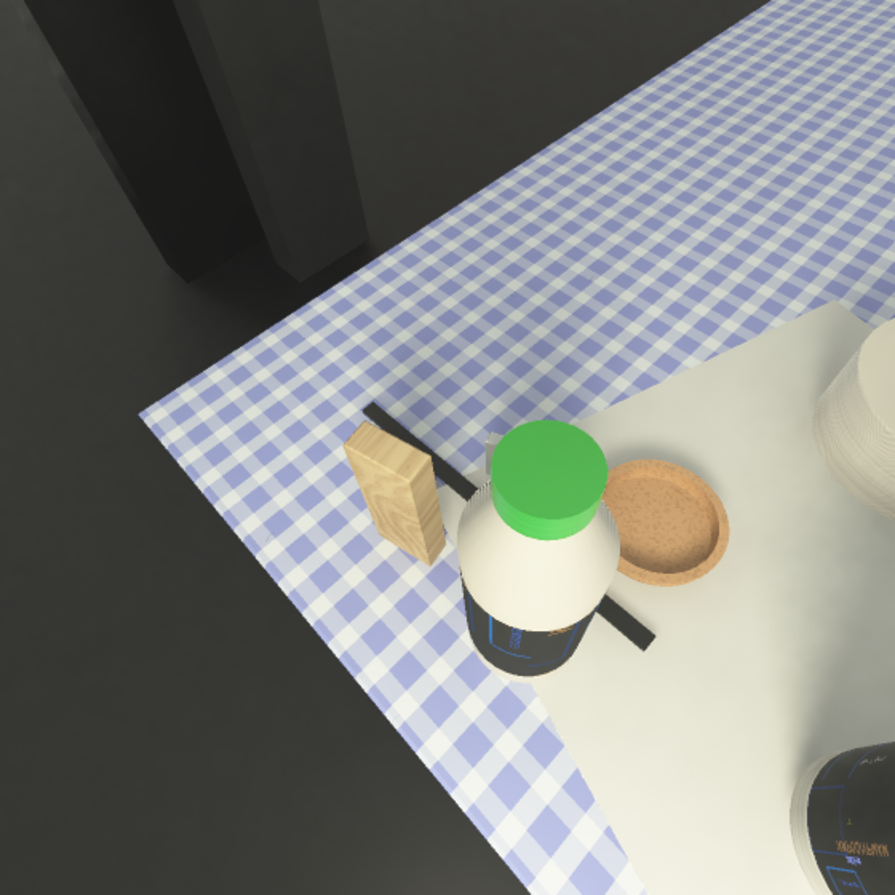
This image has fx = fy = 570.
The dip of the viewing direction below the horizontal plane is 57°.
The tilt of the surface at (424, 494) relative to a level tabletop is 90°.
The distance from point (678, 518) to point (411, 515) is 6 inches.
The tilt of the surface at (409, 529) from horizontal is 90°.
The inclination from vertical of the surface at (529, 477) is 90°.
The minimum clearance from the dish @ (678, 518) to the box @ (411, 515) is 3 inches.
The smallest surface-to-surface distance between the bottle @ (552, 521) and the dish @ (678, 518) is 1 inch.
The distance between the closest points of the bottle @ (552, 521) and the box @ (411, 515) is 1 inch.
